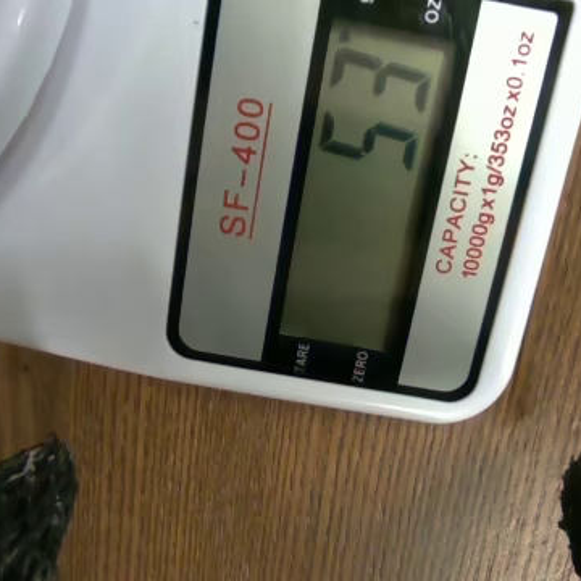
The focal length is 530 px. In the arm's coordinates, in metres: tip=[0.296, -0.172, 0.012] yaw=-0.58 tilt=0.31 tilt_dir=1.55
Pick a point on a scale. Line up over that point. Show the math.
Scale: pixel (218, 192)
Spot straight below the gripper: (340, 426)
Gap right in the picture ≈ -0.018 m
Gap up in the picture ≈ 0.051 m
Picture right, in the arm's axes = (cos(yaw), sin(yaw)) = (cos(-0.58), sin(-0.58)) = (0.836, -0.548)
Picture up, in the arm's axes = (-sin(yaw), cos(yaw)) = (0.548, 0.836)
Move = gap right * picture right + gap up * picture up = -0.018 * (0.836, -0.548) + 0.051 * (0.548, 0.836) = (0.013, 0.052) m
Goal = tip + move = (0.296, -0.172) + (0.013, 0.052) = (0.309, -0.120) m
Length of the move = sqrt(0.013^2 + 0.052^2) = 0.054 m
Lined up to begin with (within 0.02 m)? 0.054 >= 0.02, so no
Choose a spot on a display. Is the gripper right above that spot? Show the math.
Display: pixel (386, 65)
Spot straight below the gripper: (340, 426)
Gap right in the picture ≈ 0.009 m
Gap up in the picture ≈ 0.070 m
Picture right, in the arm's axes = (cos(yaw), sin(yaw)) = (cos(-0.58), sin(-0.58)) = (0.836, -0.548)
Picture up, in the arm's axes = (-sin(yaw), cos(yaw)) = (0.548, 0.836)
Move = gap right * picture right + gap up * picture up = 0.009 * (0.836, -0.548) + 0.070 * (0.548, 0.836) = (0.046, 0.054) m
Goal = tip + move = (0.296, -0.172) + (0.046, 0.054) = (0.342, -0.118) m
Length of the move = sqrt(0.046^2 + 0.054^2) = 0.071 m
Lined up (within 0.02 m)? 0.071 >= 0.02, so no
